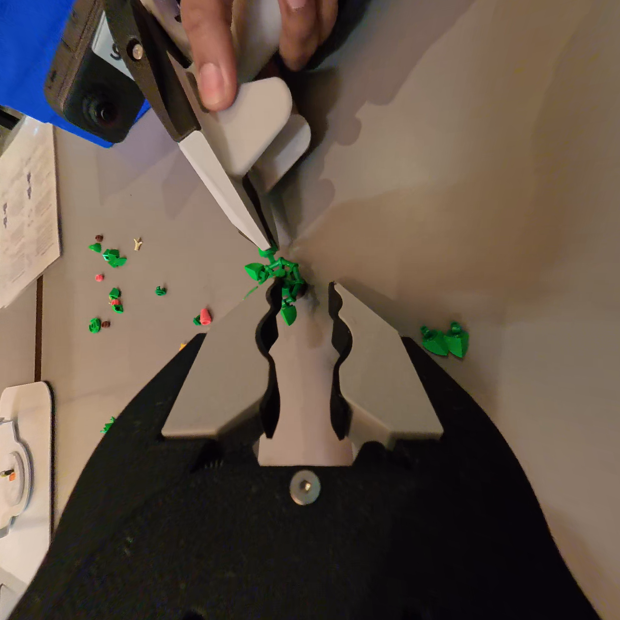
Between the grey counter at x=436, y=168 and the point at x=595, y=496, the greater distance from the camera belongs to the grey counter at x=436, y=168.
The point at x=267, y=151 sits 159 mm from the camera.
Between the point at x=538, y=260 and the point at x=108, y=144, the greater distance from the camera belongs to the point at x=108, y=144.
The point at x=542, y=102 has a depth from the camera of 117 mm.
The estimated distance from the point at x=108, y=144 to the grey counter at x=436, y=168 is 340 mm.
